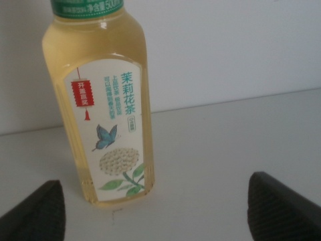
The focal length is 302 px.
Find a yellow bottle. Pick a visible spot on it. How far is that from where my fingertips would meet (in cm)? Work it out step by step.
Where the fingertips would meet: pixel (158, 199), depth ≈ 11.9 cm
Yellow bottle: pixel (105, 114), depth ≈ 20.7 cm
Ahead = object depth - fingertip depth = 20.7 - 11.9 = 8.8 cm
Right of the fingertips ≈ -3.3 cm
Down from the fingertips ≈ -3.5 cm
Straight-line distance = sqrt(ahead^2 + right^2 + down^2) = sqrt(8.8^2 + (-3.3)^2 + (-3.5)^2) = 10.0 cm
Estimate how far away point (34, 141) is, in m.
0.33
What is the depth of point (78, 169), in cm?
24.1
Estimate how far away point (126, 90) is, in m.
0.20
